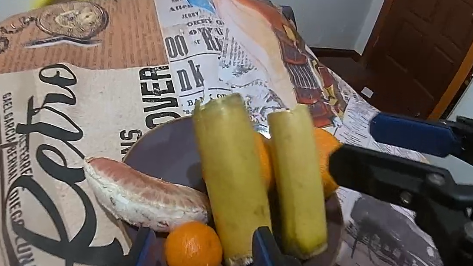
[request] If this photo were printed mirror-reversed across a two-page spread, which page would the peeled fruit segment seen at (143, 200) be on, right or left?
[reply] right
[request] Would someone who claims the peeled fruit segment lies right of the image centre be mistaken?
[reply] yes
